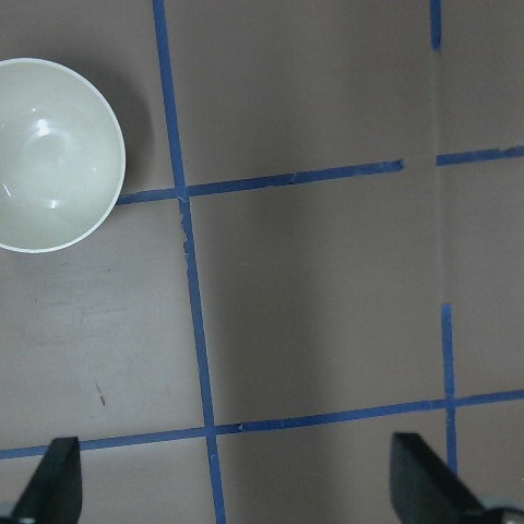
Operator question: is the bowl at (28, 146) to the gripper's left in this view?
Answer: Yes.
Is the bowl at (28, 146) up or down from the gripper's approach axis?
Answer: Up.
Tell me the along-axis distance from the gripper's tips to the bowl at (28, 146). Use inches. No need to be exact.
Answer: Around 13 inches.
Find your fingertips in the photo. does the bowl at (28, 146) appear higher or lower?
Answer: Higher.
